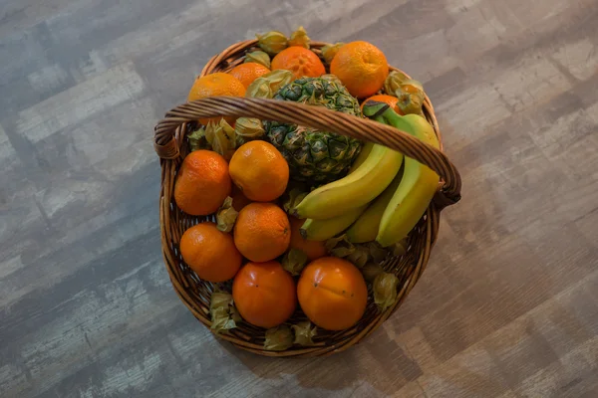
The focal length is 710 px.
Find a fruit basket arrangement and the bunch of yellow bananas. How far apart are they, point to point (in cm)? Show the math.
Fruit basket arrangement: pixel (301, 192), depth ≈ 88.1 cm
Bunch of yellow bananas: pixel (375, 189), depth ≈ 82.4 cm
Offset in the image plane ≈ 8.6 cm
Depth offset = 88.1 - 82.4 = 5.7 cm
Distance = sqrt(offset in the image plane^2 + depth offset^2) = sqrt(8.6^2 + 5.7^2) = 10.3 cm
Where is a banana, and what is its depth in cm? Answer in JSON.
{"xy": [410, 183], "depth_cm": 81.9}
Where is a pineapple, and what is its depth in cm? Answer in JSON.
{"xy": [312, 141], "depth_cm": 82.8}
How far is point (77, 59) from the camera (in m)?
1.173
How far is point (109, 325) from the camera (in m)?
1.011
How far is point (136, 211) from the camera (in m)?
1.070
